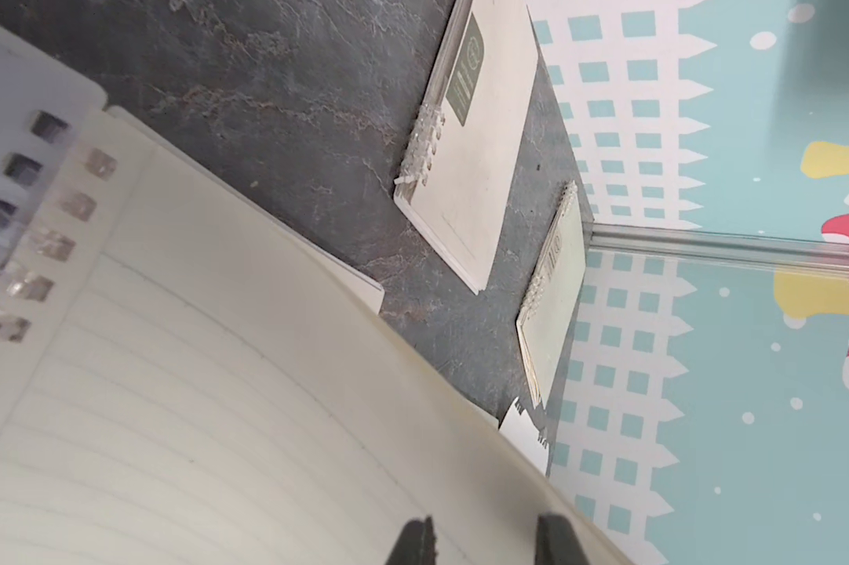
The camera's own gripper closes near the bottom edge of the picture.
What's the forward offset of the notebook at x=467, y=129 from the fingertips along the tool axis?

Close to 28.1 cm.

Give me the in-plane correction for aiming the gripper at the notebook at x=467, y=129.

Just 0.6 cm left and 0.1 cm up.

